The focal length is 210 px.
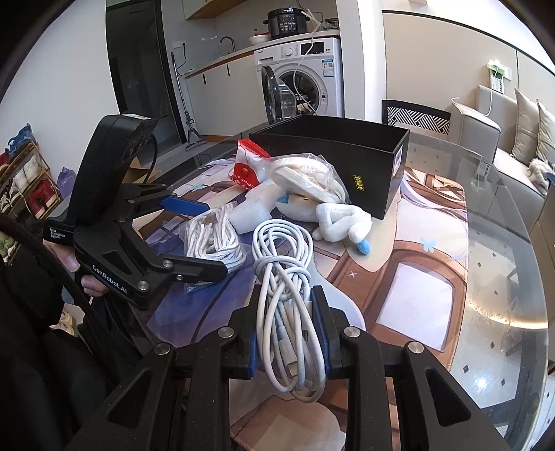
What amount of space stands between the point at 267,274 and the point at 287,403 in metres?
0.080

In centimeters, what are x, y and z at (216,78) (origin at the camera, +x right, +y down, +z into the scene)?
(-64.7, -146.8, 143.9)

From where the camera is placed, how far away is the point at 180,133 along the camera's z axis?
1.982m

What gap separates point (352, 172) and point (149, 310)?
0.761ft

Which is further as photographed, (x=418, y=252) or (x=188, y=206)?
(x=188, y=206)

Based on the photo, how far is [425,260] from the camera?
0.161 meters

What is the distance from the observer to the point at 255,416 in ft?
0.307

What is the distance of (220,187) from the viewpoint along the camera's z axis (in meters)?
0.299

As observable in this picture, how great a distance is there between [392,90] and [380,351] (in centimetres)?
175.3

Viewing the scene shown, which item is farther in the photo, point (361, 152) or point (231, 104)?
point (231, 104)

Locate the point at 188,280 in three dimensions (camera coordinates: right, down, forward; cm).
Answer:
(-7.2, 2.9, 14.2)

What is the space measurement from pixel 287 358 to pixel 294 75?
4.592 ft

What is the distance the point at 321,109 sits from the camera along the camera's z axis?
1083 millimetres

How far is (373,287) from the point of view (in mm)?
152

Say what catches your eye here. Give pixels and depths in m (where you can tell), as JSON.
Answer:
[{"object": "coiled white cable", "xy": [283, 274]}, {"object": "white plush toy", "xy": [342, 222], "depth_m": 0.173}, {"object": "round glass table", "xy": [503, 278]}]

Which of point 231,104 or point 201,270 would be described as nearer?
point 201,270

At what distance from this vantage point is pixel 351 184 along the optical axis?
0.204 meters

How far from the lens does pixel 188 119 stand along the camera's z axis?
6.197ft
